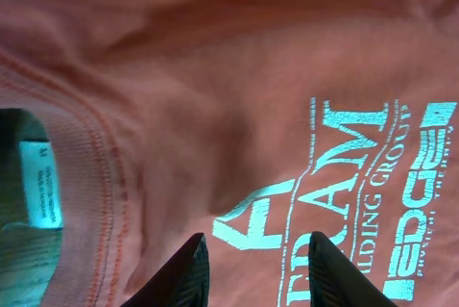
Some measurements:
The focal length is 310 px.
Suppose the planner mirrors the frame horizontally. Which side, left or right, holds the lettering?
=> left
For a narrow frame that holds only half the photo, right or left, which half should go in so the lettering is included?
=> right
